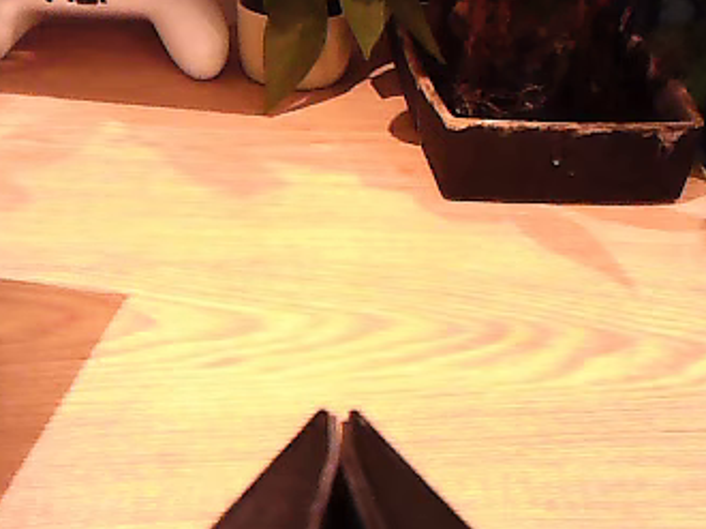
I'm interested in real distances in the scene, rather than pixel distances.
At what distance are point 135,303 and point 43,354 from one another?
0.043 meters

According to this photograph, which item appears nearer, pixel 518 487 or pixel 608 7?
pixel 518 487

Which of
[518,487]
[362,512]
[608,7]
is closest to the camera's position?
[362,512]

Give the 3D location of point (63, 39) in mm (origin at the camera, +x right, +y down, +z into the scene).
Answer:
(-176, -136, 581)

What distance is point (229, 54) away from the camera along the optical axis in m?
0.573

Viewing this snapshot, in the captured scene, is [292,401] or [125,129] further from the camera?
[125,129]

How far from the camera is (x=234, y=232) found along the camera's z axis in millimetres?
420

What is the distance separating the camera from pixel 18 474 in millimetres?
298

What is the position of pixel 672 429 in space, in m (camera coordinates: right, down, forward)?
(0.110, 0.056, 0.341)

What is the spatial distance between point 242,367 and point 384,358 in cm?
5.2

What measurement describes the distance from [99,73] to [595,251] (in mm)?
293

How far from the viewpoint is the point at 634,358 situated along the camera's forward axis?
1.218 ft

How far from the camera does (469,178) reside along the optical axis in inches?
17.82

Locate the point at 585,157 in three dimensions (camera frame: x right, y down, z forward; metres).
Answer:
(0.106, -0.049, 0.448)

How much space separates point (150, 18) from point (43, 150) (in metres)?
0.129

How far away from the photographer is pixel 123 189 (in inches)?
17.44

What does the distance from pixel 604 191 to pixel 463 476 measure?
0.652 ft

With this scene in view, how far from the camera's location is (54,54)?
56.1 cm

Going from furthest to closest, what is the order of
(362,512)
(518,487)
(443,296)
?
(443,296) > (518,487) > (362,512)

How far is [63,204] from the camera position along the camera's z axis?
42.6cm

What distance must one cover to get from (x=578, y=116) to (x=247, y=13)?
18.9 cm

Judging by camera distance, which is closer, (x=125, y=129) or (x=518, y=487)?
(x=518, y=487)

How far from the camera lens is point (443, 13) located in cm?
48.7
